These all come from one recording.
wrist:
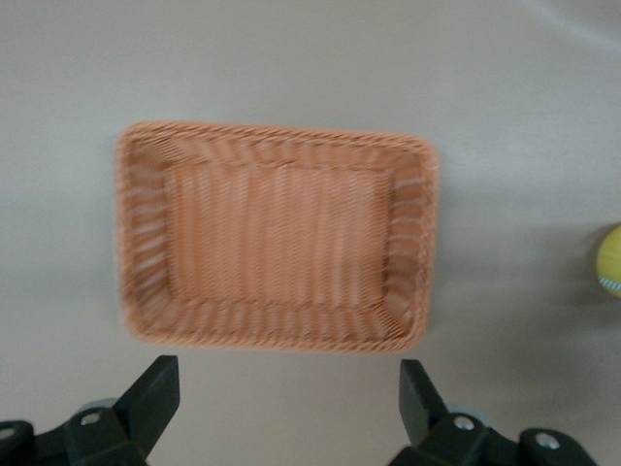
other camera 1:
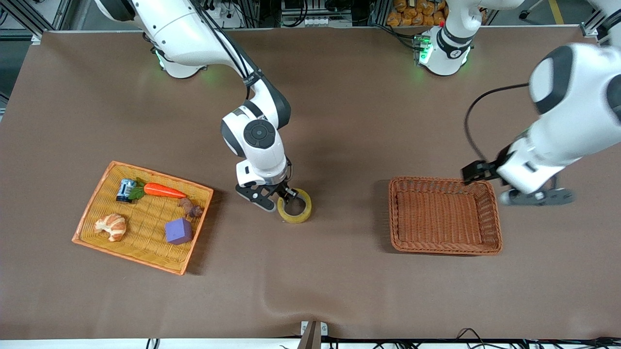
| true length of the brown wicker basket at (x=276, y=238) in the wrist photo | 343 mm |
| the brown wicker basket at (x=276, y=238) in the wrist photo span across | 241 mm |
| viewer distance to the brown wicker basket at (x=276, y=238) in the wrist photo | 467 mm |
